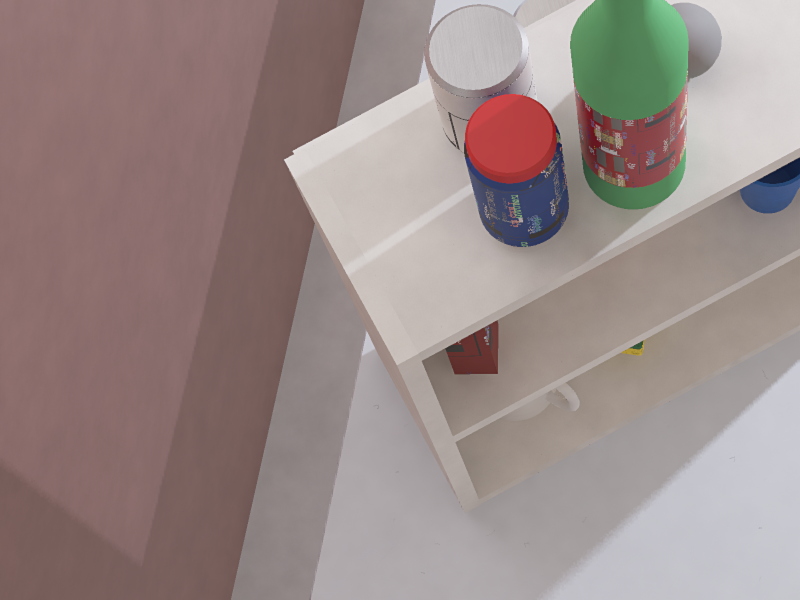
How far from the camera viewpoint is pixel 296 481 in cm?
242.0

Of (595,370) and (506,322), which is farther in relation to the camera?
(595,370)

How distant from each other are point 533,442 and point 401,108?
47.2 centimetres

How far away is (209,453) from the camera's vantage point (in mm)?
2190

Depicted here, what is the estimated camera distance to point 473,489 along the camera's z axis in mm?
1658

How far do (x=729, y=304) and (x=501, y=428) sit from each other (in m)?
0.255

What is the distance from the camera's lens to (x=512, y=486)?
1716 millimetres

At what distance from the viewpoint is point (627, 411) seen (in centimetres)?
170.8

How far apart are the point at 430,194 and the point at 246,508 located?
3.760ft

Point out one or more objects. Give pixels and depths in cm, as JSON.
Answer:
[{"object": "can", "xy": [476, 63], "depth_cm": 123.7}]

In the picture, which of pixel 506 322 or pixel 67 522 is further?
pixel 67 522

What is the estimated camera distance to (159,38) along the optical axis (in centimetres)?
182.3

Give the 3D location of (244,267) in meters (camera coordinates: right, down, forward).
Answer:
(-0.196, -0.041, 2.232)

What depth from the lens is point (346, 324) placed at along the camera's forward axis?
97.99 inches

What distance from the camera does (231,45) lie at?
81.13 inches

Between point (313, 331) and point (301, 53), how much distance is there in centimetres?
39.6

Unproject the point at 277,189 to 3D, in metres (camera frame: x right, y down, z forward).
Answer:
(-0.162, -0.146, 2.334)
